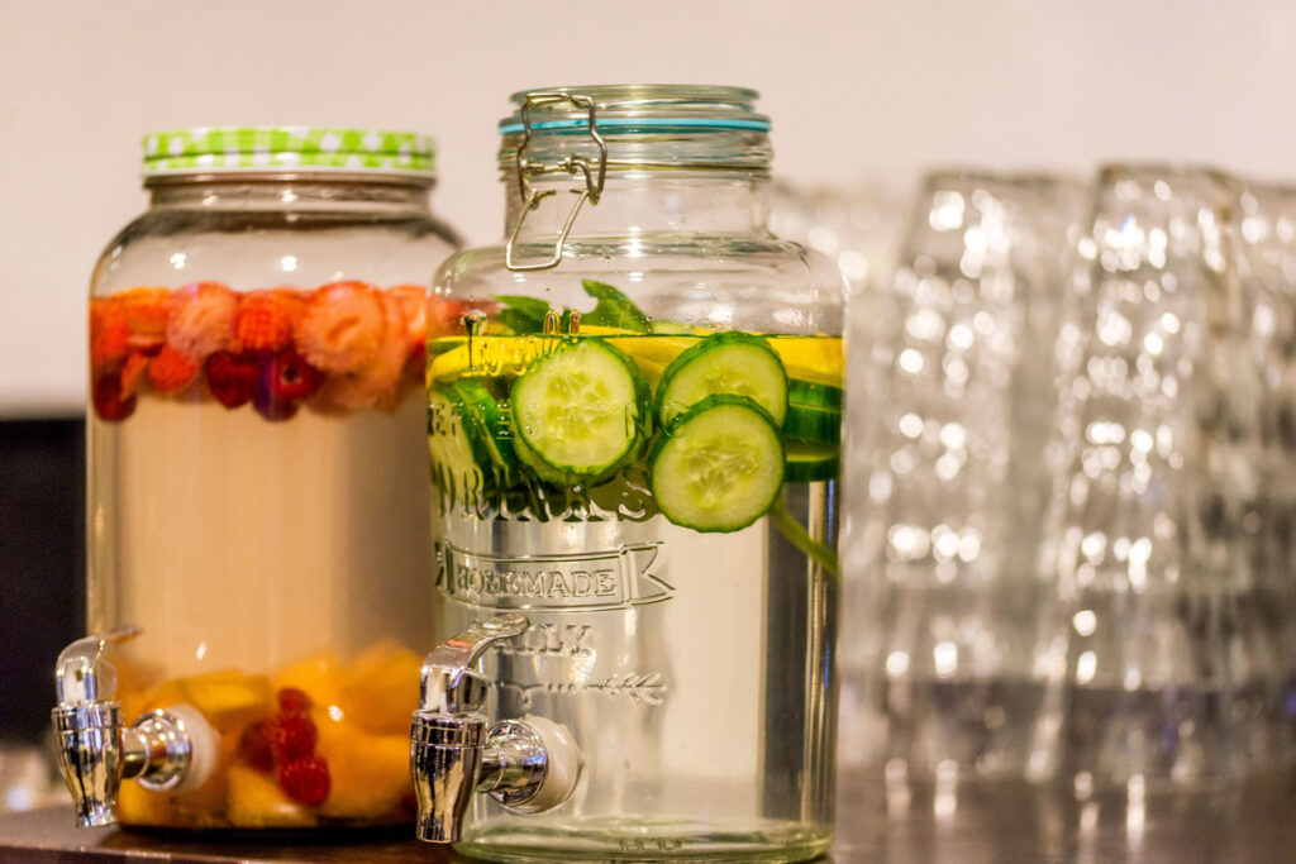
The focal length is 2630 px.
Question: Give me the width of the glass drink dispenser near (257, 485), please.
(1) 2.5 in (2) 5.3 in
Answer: 2

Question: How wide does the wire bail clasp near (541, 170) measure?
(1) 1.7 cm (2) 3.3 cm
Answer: 2

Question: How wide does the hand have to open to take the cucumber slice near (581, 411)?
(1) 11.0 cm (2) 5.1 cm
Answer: 2

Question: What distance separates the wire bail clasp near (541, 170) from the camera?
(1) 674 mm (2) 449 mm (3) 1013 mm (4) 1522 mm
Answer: 3

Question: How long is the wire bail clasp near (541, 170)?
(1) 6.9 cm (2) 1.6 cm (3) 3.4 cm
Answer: 1

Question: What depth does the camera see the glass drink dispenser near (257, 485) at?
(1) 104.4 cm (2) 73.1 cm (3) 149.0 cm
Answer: 1

